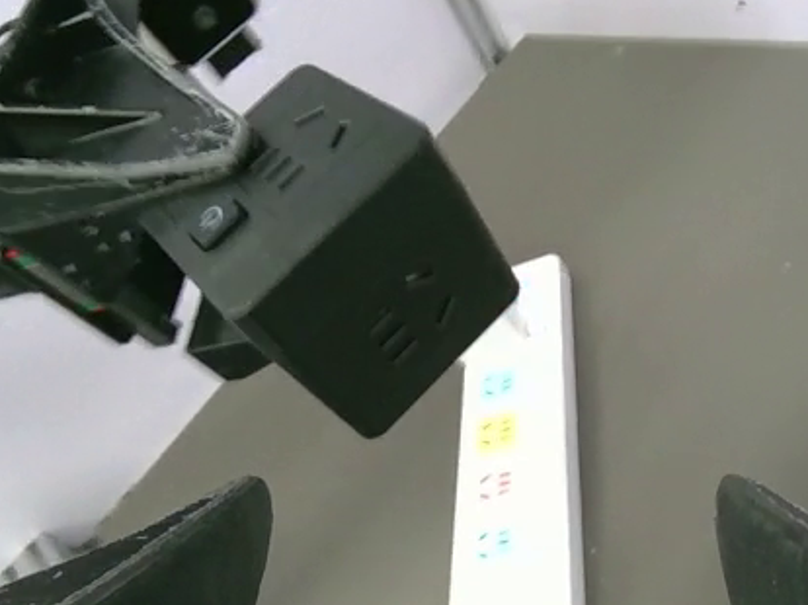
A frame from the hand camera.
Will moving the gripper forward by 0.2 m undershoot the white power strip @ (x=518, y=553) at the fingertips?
no
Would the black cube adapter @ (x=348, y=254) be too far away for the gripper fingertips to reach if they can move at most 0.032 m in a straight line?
yes
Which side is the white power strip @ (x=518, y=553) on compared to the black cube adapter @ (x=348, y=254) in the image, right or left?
right
